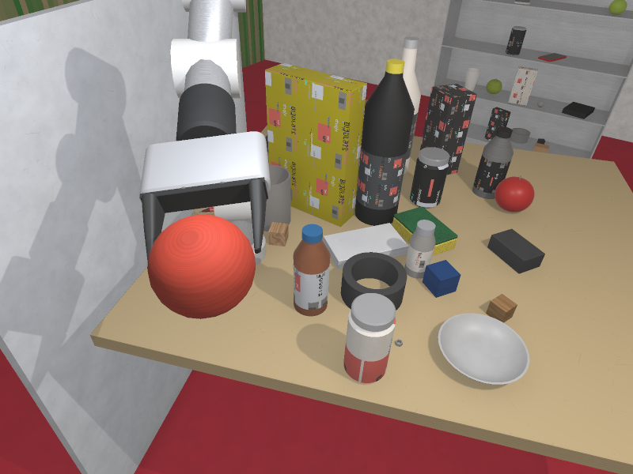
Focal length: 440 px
[request] What's the depth of the bottle @ (384, 148) in this frame?
Options: 79 centimeters | 52 centimeters | 35 centimeters | 119 centimeters
[reply] 79 centimeters
[request] Work out how far the cube @ (501, 308) is from the camera's viewpoint.
Options: 68 centimeters | 134 centimeters
[reply] 68 centimeters
[request] So how far away from us is the point at (209, 140) in this picture?
Options: 42 centimeters | 25 centimeters
[reply] 42 centimeters
[request] Guess how far the point at (320, 308) is from the lens.
Options: 100 centimeters | 70 centimeters
[reply] 70 centimeters
[request] Determine the additional camera distance of the bowl @ (483, 348) over the jar @ (369, 337).
Options: 23 centimeters | 11 centimeters | 49 centimeters | 104 centimeters
[reply] 11 centimeters
[request] Pick the farther one: the point at (297, 415) or the point at (283, 262).
Options: the point at (297, 415) | the point at (283, 262)
[reply] the point at (297, 415)
